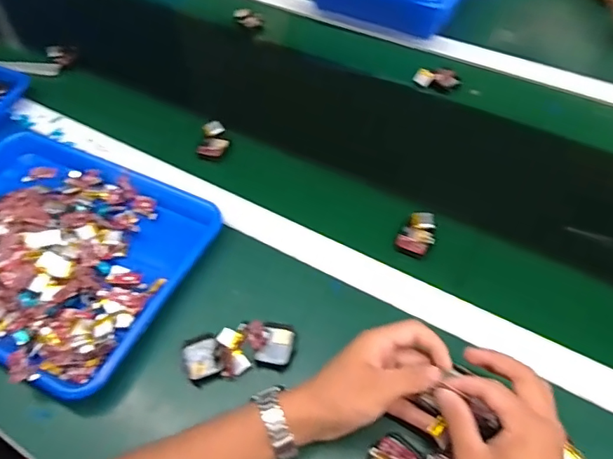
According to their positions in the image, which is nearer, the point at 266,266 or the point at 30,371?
the point at 30,371

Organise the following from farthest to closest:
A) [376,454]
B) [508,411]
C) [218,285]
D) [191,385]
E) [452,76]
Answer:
1. [452,76]
2. [218,285]
3. [191,385]
4. [376,454]
5. [508,411]

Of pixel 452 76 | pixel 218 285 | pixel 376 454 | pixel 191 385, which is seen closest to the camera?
pixel 376 454

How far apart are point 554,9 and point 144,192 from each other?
2.322ft

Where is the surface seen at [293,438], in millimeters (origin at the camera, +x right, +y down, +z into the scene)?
(-10, 163, 391)

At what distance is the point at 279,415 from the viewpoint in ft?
1.285

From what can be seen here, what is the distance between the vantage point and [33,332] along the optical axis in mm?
483

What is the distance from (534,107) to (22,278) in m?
0.695

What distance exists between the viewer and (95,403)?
0.466 meters

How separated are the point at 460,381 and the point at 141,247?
1.178 feet

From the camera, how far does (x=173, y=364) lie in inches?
18.99

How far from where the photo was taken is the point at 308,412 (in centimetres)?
39.1

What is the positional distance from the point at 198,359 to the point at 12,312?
19.2 centimetres

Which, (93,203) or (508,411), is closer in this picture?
(508,411)

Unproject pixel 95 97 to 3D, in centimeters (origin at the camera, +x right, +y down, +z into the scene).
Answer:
(-36.5, -22.7, 86.2)

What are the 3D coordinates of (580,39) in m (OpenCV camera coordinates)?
(0.425, -0.295, 0.800)

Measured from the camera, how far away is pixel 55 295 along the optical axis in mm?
509

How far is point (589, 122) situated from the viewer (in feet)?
2.394

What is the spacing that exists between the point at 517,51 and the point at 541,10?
0.108m

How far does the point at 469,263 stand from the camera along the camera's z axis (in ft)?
1.832

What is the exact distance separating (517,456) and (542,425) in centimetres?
2.7

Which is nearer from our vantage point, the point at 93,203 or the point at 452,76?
the point at 93,203

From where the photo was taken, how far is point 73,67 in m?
0.787
